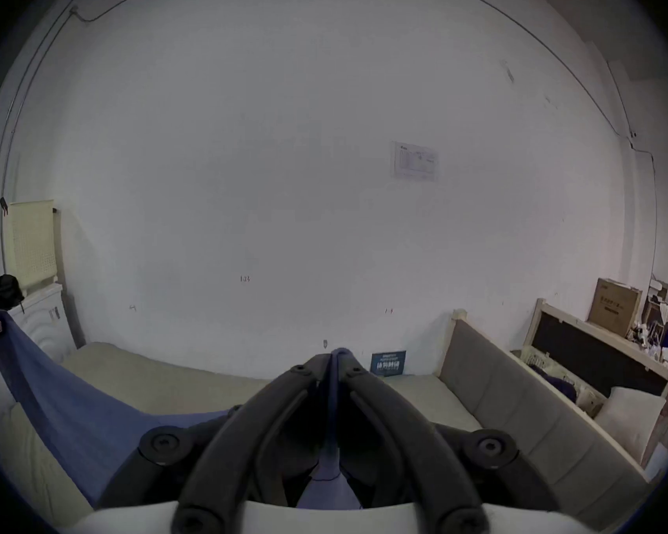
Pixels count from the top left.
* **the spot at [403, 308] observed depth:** 949mm.
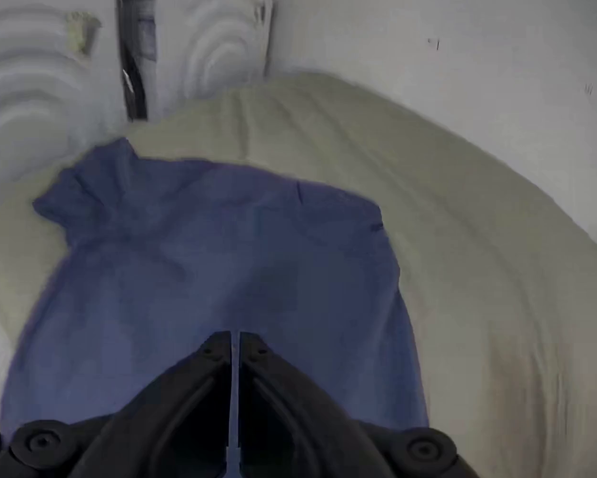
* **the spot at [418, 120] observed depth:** 615mm.
